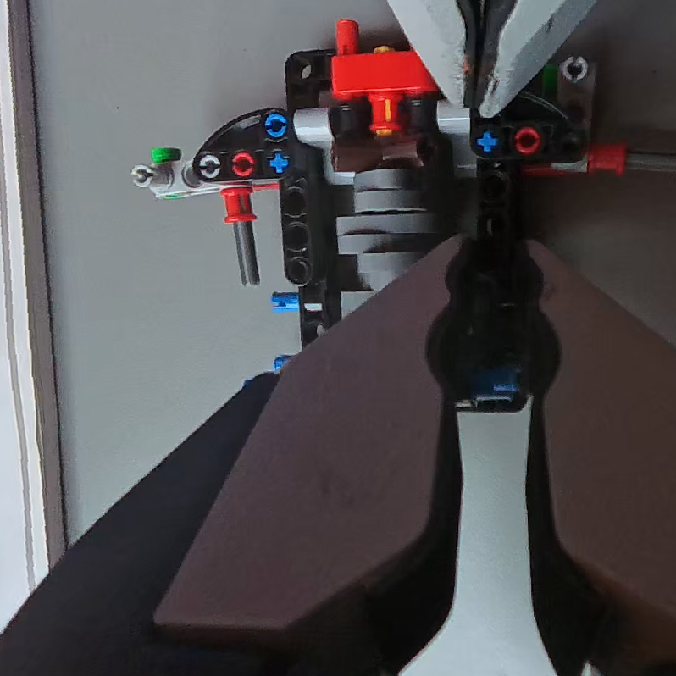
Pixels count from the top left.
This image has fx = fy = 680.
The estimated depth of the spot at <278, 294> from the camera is 180 mm.
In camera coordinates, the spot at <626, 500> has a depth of 72 mm.
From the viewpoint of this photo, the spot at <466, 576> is 177 mm away.
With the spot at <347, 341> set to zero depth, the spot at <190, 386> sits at 101 mm.
